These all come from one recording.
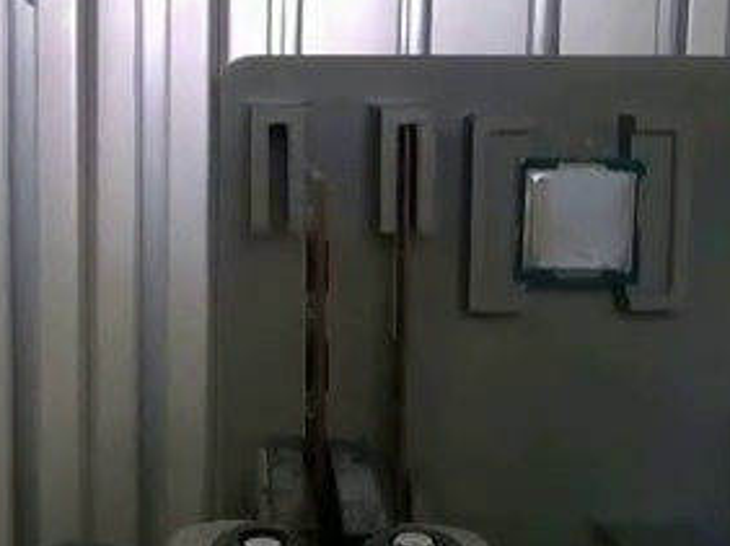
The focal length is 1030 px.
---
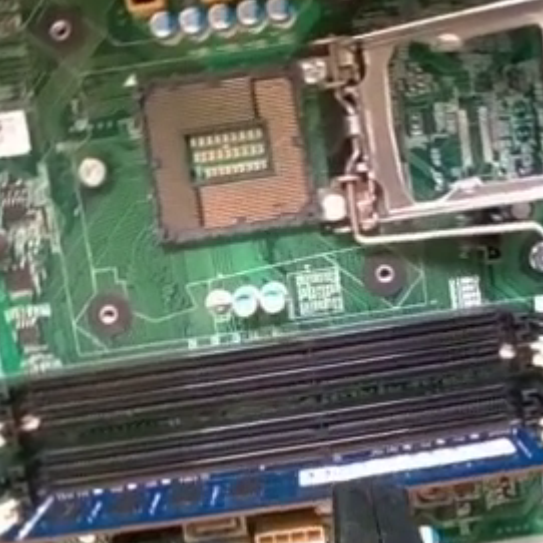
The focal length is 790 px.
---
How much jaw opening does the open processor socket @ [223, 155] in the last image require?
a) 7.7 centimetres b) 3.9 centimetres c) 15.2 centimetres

b

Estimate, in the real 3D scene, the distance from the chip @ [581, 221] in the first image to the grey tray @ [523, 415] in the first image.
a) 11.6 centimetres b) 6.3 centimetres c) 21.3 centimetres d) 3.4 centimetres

b

